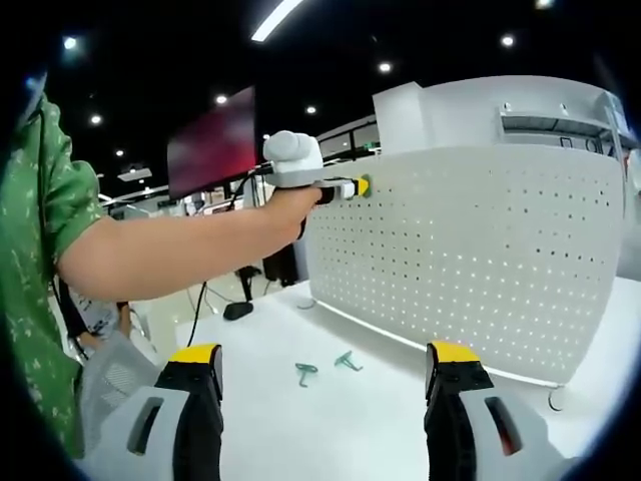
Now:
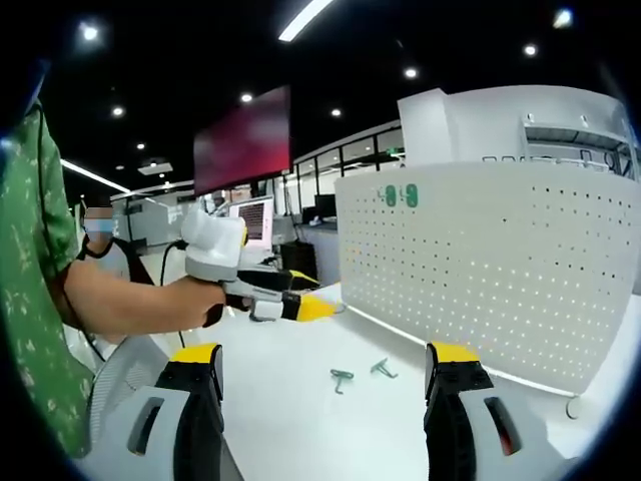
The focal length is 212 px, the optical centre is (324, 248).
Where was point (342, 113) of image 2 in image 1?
[317, 111]
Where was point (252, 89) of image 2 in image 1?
[224, 90]
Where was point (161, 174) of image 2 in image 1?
[141, 180]
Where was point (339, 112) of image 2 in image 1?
[314, 110]
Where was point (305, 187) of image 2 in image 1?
hidden
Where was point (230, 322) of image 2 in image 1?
[208, 321]
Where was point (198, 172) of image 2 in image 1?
[172, 177]
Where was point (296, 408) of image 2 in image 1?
[263, 401]
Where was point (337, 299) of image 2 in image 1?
[306, 294]
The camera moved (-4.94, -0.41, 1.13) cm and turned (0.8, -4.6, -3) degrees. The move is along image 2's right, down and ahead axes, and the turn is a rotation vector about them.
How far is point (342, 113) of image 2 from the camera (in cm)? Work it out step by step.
Match in image 1: (317, 111)
Lens distortion: too large to triangulate
Depth ~ 343.2 cm
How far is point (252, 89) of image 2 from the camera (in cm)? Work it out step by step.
Match in image 1: (224, 90)
Lens distortion: too large to triangulate
Depth ~ 240.3 cm
